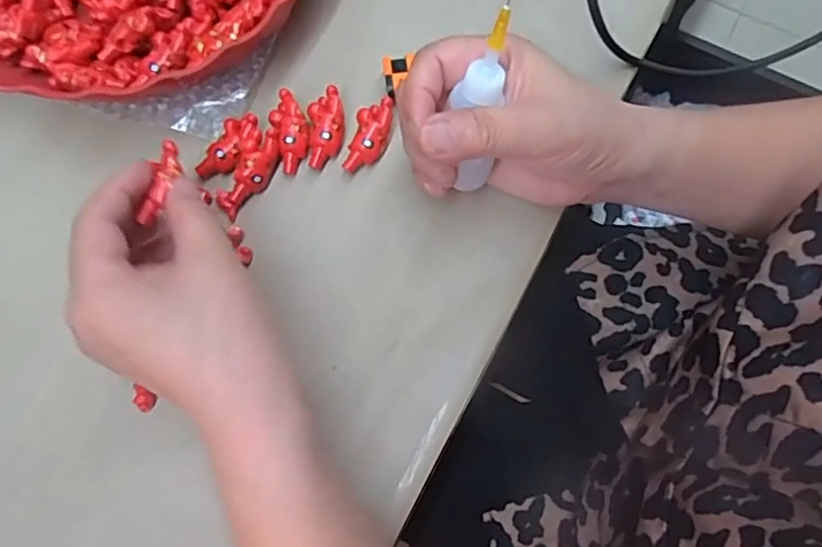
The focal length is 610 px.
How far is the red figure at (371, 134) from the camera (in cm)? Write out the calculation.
Edges: (384, 95), (362, 168)
Real span ~ 4.0 cm
Span in the image = sqrt((384 - 362)**2 + (168 - 95)**2) = 76 px
Distance from the camera = focal length * real span / span in the image = 610 * 4.0 / 76 = 32.1 cm
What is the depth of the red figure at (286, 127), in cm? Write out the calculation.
Edges: (279, 90), (300, 164)
Real span ~ 4.0 cm
Span in the image = sqrt((300 - 279)**2 + (164 - 90)**2) = 77 px
Distance from the camera = focal length * real span / span in the image = 610 * 4.0 / 77 = 31.7 cm
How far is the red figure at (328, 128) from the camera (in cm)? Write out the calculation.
Edges: (326, 87), (326, 165)
Real span ~ 4.1 cm
Span in the image = 165 - 87 = 78 px
Distance from the camera = focal length * real span / span in the image = 610 * 4.1 / 78 = 32.1 cm
